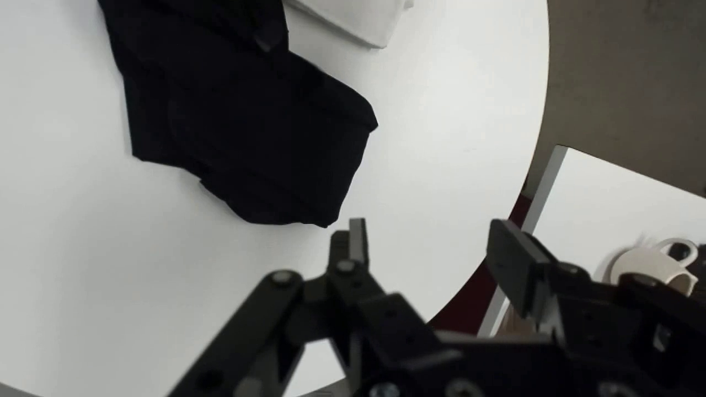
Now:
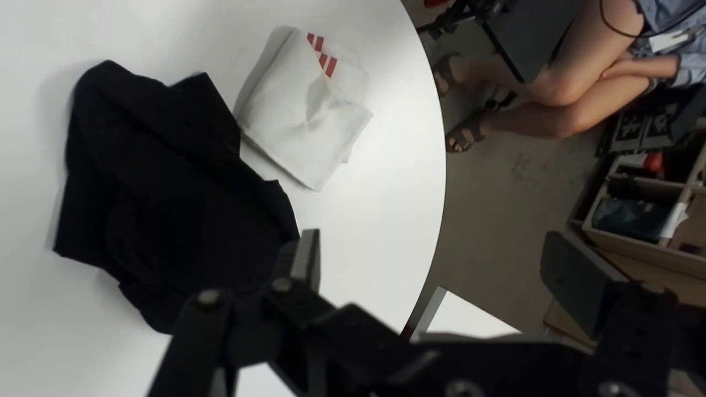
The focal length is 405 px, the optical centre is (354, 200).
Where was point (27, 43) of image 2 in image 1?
out of view
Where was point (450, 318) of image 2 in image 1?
[576, 182]
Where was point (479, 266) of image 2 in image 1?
[611, 139]
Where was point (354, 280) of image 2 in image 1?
[448, 149]
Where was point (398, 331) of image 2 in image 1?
[508, 206]
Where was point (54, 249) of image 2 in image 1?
[133, 154]
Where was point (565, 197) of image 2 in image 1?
out of view
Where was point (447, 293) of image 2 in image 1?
[568, 152]
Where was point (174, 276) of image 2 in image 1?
[250, 166]
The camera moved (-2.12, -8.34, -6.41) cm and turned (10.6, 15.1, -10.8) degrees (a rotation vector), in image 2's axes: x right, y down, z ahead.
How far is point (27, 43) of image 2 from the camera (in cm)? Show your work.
Match in image 1: out of view, so can't triangulate
Estimated depth ~ 40.4 cm
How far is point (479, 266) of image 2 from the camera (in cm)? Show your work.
Match in image 1: (611, 139)
Lens distortion: small
Without the rotation = (611, 139) rotated by (-10.6, -15.1, 10.8) degrees = (480, 251)
Shift in y = 251 - 266 = -15 px
Pixels from centre = 251 - 200 = 51 px
Depth = (focal length * move down - pixels from centre * move ahead) / shift = (405 * (-8.34) - 51 * (-6.41)) / (-15) = (-3377.7 - (-326.91)) / (-15) = -3050.79 / (-15) = 203.4 cm
